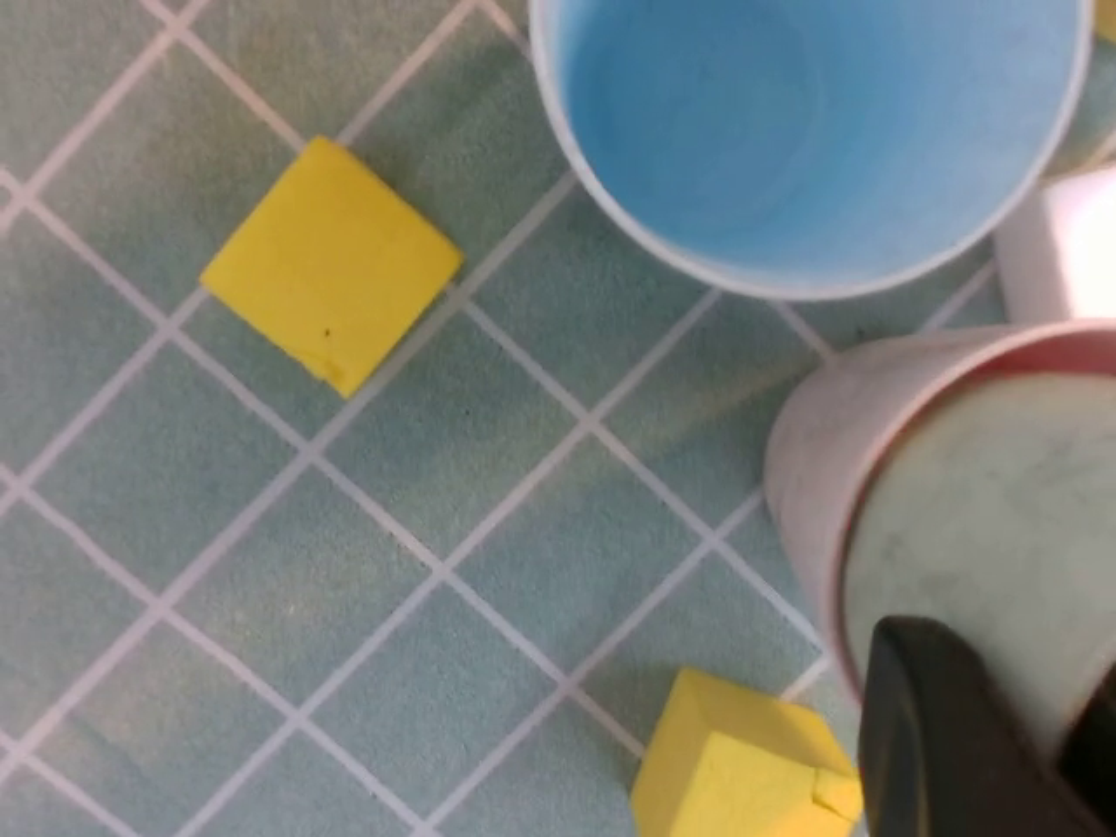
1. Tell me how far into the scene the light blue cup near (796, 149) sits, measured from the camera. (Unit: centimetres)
About 23.0 centimetres
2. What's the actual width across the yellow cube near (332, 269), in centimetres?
About 3.5 centimetres
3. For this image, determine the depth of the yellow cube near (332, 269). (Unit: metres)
About 0.199 metres
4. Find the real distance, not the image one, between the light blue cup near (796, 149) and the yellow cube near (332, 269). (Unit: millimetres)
About 103 millimetres
